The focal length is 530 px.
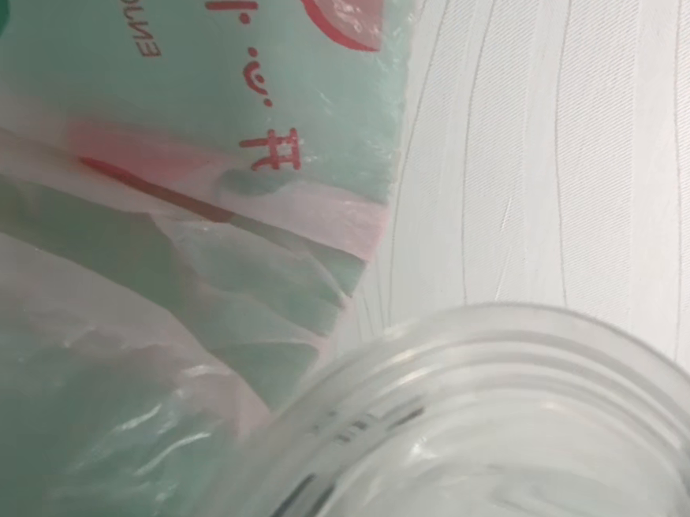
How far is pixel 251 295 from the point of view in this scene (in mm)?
169

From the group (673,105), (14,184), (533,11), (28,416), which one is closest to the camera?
(28,416)

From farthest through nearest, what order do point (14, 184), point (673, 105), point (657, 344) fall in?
point (657, 344)
point (673, 105)
point (14, 184)

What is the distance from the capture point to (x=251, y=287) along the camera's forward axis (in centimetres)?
16.9

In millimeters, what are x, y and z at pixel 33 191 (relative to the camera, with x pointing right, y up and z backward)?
(-77, 18, -171)

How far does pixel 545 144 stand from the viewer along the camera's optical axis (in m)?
0.438

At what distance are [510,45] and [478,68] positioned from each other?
0.118ft

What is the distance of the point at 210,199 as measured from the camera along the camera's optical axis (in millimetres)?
176

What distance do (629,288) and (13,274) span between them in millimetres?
453

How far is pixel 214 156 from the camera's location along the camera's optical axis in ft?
0.587

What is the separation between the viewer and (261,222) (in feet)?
0.579

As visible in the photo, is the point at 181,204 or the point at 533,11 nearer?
the point at 181,204

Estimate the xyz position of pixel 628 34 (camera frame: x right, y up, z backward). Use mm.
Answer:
(215, 163, -360)

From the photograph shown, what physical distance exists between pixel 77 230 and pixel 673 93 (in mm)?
389

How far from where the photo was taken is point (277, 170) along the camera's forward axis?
0.589 ft

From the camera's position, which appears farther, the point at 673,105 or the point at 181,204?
the point at 673,105

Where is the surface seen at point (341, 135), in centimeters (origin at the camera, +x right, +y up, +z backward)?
(0.0, 3.7, -17.3)

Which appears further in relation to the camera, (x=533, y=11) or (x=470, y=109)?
(x=470, y=109)

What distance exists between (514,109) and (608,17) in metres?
0.108

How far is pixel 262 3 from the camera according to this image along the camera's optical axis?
156 mm

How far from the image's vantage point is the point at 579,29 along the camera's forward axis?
1.245 ft

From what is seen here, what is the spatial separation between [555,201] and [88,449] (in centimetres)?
40.5
